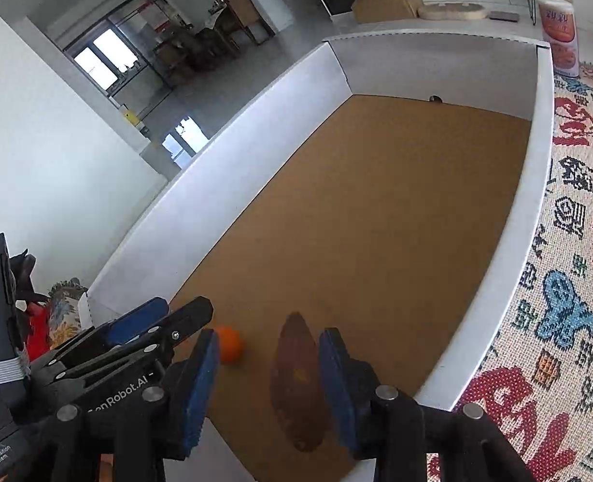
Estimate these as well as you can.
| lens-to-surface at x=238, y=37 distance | 134.3 in |
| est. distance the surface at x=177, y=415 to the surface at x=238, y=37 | 176.7 in |
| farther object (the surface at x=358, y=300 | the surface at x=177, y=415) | the surface at x=358, y=300 |
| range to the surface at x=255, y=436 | 7.2 in |
